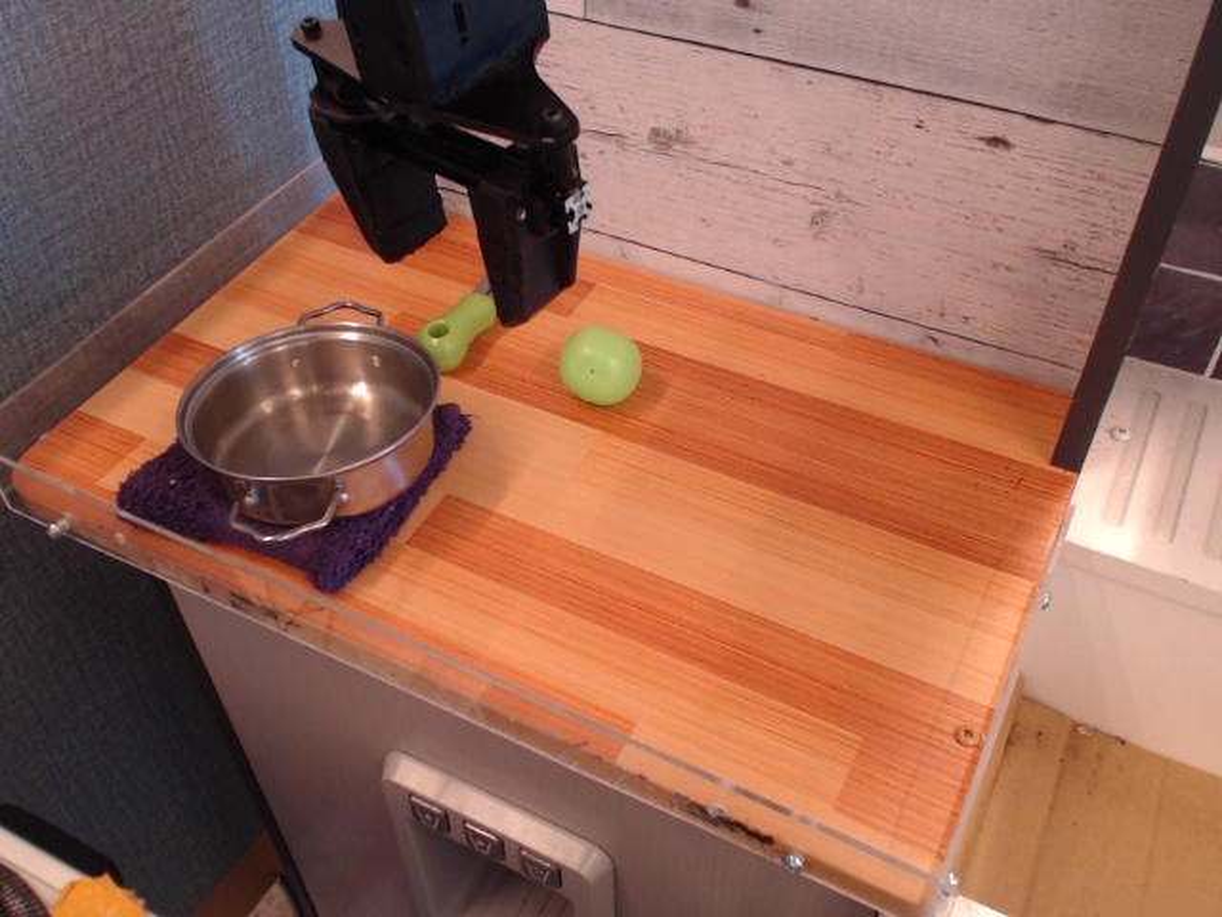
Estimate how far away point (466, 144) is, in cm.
30.9
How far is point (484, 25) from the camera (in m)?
0.290
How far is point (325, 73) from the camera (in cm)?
33.0
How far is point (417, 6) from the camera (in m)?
0.272
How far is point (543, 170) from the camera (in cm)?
29.2
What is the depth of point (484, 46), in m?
0.293
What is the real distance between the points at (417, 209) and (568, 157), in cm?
8.6
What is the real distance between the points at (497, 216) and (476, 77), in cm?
3.7
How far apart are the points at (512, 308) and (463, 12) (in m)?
0.077
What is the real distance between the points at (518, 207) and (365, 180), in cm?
6.7
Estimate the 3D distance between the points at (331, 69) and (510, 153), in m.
0.062
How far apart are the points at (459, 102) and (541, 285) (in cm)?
5.8
